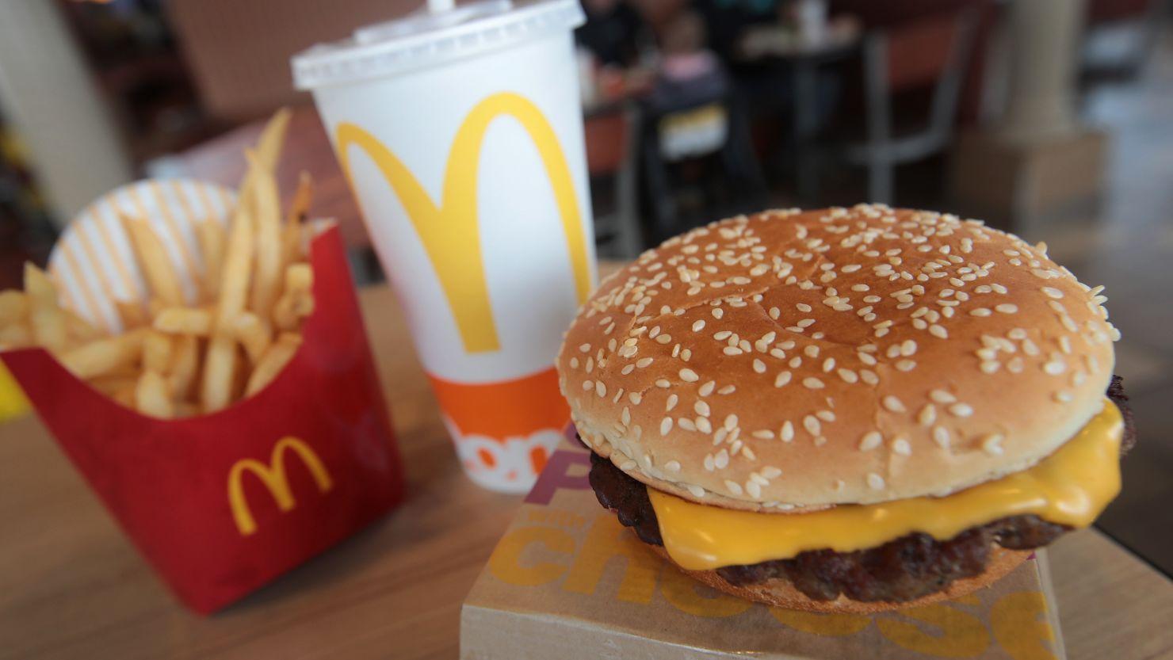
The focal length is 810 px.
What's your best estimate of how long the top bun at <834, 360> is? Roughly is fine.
~0.11 m
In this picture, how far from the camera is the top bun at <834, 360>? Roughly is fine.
~0.15 m
